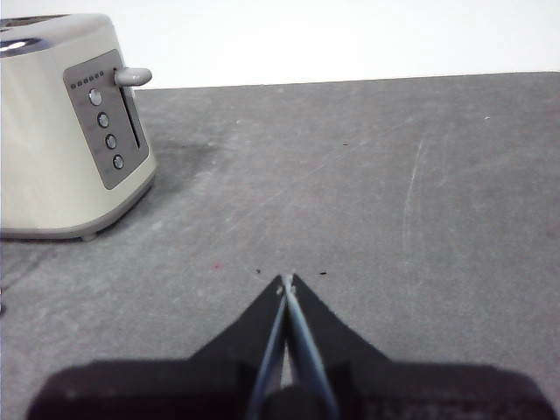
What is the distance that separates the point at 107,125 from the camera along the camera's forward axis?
0.354 metres

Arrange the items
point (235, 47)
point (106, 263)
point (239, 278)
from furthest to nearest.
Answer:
point (235, 47)
point (106, 263)
point (239, 278)

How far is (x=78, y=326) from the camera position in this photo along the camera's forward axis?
0.937 feet

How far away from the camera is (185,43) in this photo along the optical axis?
72.8cm

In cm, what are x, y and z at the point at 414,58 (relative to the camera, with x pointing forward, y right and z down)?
(68.6, 22.0, -26.1)

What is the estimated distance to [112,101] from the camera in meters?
0.359

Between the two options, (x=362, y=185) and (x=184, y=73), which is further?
(x=184, y=73)

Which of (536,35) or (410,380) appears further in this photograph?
(536,35)

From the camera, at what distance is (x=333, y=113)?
0.598 meters

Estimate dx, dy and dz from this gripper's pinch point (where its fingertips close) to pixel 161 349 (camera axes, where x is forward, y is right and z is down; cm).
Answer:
(13.9, -8.4, 6.4)

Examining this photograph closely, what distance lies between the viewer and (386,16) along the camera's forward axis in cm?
65.8

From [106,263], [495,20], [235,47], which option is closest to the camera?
[106,263]

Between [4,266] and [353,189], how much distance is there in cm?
33.2

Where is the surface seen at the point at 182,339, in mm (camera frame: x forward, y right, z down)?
(268, -71, 88)

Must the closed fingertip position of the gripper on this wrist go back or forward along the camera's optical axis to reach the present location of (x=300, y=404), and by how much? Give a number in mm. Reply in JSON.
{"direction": "back", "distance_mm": 41}

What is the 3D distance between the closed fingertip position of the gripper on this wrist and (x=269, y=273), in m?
0.193

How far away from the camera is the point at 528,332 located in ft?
0.811

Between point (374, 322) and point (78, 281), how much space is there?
0.240 meters

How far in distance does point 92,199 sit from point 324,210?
0.211 meters

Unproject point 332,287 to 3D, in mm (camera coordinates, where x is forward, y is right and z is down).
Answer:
(295, 34, 59)

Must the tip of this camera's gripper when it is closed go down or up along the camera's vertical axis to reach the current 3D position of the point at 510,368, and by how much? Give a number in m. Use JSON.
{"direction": "down", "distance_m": 0.063}

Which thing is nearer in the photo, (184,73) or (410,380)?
(410,380)

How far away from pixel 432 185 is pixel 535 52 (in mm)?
432

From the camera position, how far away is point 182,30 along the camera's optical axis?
717mm

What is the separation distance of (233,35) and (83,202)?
1.576 ft

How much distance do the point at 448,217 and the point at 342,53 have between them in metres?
0.449

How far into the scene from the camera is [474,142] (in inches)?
18.51
